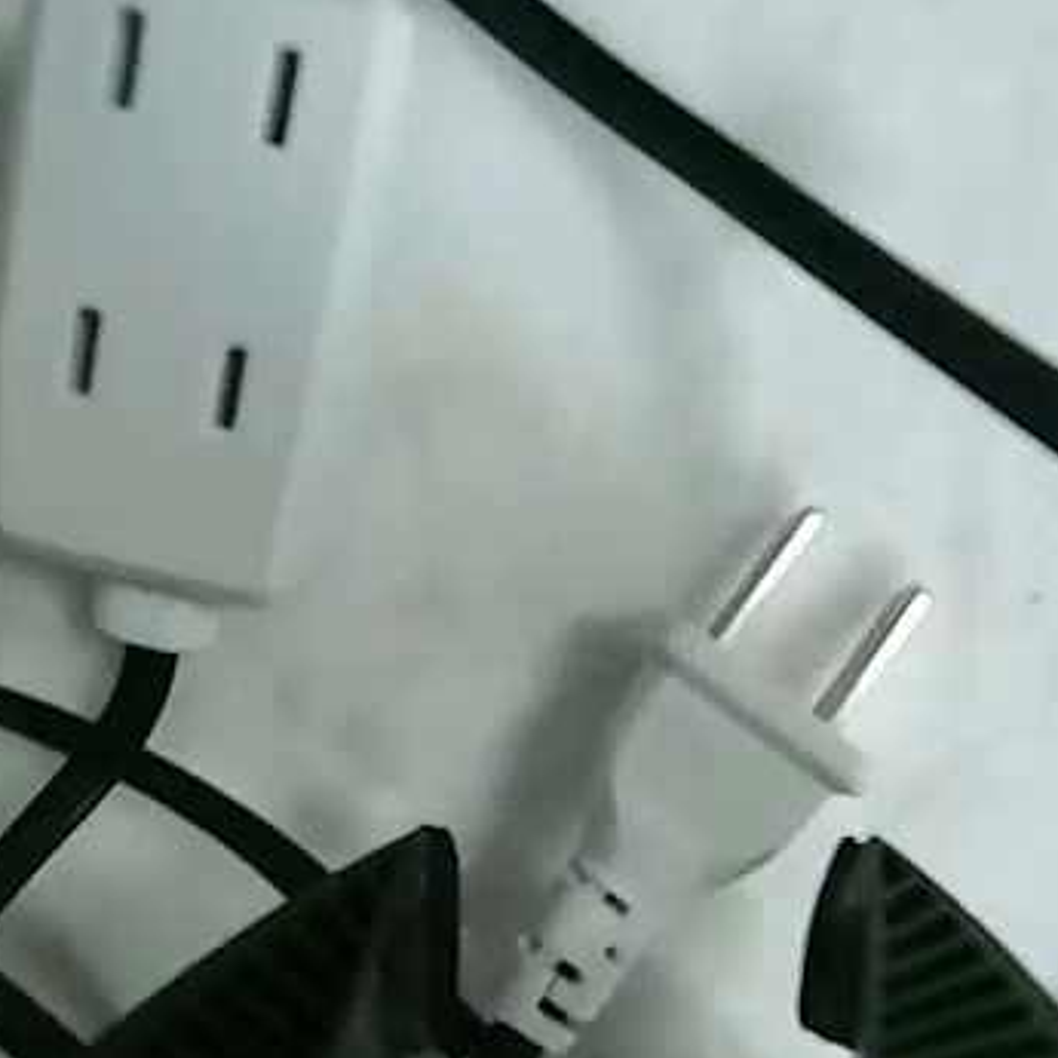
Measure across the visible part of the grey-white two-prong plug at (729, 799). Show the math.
True size ≈ 1.9 cm
Endpoints: (611, 749), (800, 829)
Size in pixels = √((800 - 611)² + (829 - 749)²) = 205 px
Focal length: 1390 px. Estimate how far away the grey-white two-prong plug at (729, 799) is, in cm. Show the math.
Depth = focal length × true size / size in pixels = 1390 × 1.9 / 205 = 12.9 cm
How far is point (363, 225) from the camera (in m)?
0.128
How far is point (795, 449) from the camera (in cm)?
13.3
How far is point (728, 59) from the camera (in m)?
0.125
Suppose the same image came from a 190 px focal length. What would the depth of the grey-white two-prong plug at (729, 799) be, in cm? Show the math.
Depth = focal length × true size / size in pixels = 190 × 1.9 / 205 = 1.8 cm
